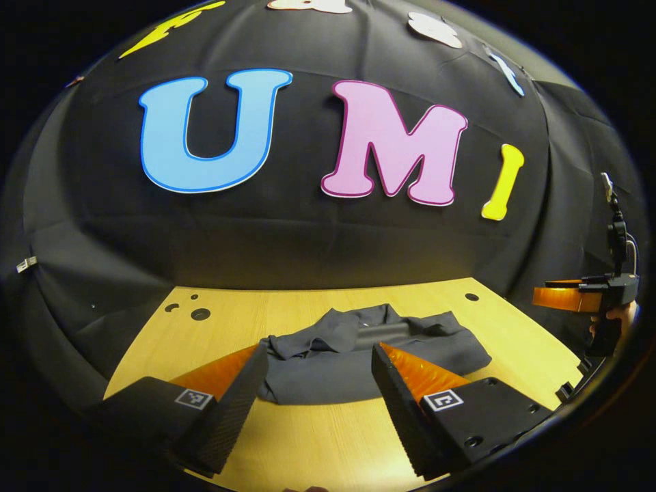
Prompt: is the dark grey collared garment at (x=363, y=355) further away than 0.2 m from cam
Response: yep

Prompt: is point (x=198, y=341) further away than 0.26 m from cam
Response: yep

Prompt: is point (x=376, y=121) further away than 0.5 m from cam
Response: nope

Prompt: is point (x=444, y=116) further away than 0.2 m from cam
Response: yep

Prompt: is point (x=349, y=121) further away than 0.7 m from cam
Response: nope

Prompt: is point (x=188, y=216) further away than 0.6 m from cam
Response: nope

